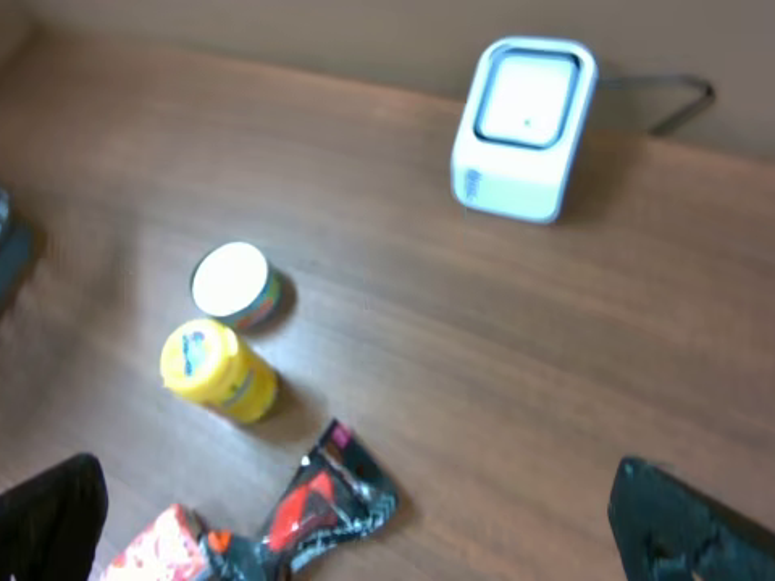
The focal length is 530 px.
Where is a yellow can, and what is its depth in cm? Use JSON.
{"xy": [213, 370], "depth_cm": 34.8}
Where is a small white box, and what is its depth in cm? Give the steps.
Pixel: (533, 86)
Edge pixels: (496, 213), (546, 39)
Size in pixels = √((546 - 496)² + (213 - 39)²) = 181 px
Real size ≈ 14.2 cm
Depth = focal length × real size / size in pixels = 530 × 14.2 / 181 = 41.6 cm
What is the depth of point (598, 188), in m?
0.450
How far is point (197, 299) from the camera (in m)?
0.457
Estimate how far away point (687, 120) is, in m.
0.445
